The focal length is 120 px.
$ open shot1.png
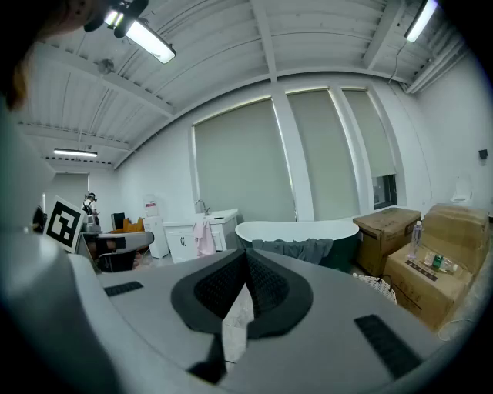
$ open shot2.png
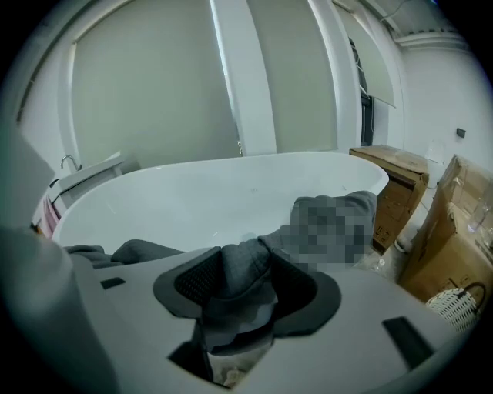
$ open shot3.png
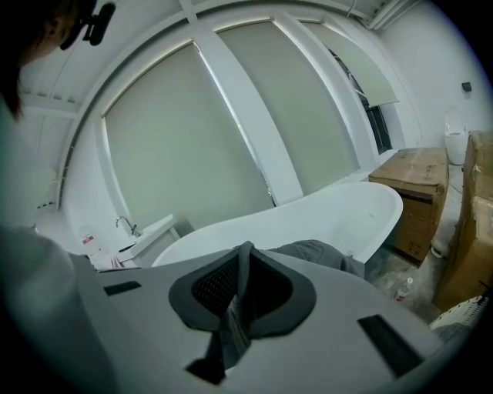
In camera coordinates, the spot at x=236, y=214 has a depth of 101 cm.
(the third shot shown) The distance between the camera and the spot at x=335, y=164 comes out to 90 cm.
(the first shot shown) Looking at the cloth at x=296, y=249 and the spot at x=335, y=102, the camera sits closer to the cloth at x=296, y=249.
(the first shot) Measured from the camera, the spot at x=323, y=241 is 75 cm away.
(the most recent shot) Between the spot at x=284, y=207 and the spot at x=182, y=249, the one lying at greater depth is the spot at x=284, y=207.
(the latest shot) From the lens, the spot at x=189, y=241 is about 68 cm away.
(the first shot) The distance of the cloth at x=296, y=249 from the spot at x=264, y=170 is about 117 cm.
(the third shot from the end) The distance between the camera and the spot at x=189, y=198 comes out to 180 cm.
